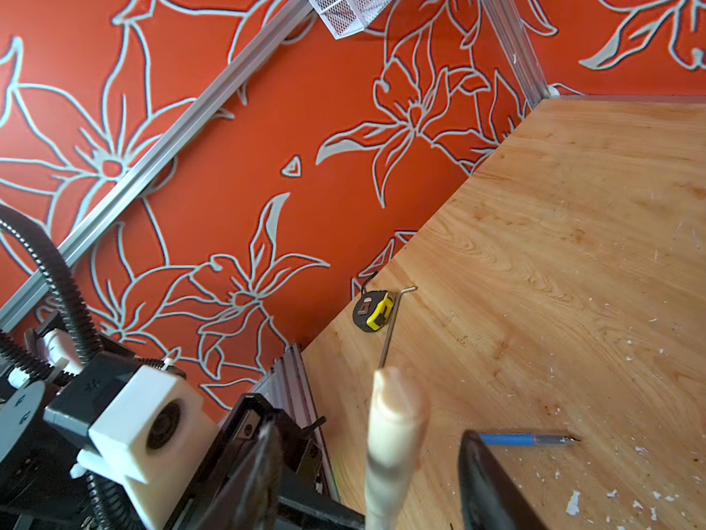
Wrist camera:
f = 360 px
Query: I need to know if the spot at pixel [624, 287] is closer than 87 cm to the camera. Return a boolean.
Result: true
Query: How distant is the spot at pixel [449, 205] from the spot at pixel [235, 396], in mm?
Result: Close to 593 mm.
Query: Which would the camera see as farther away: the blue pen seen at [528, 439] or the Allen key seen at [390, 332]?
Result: Probably the Allen key.
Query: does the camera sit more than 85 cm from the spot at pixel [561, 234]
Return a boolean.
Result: false
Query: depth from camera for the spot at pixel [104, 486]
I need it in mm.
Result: It's roughly 176 mm from the lens.
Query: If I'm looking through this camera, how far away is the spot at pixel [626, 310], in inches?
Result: Somewhere near 15.0 in.
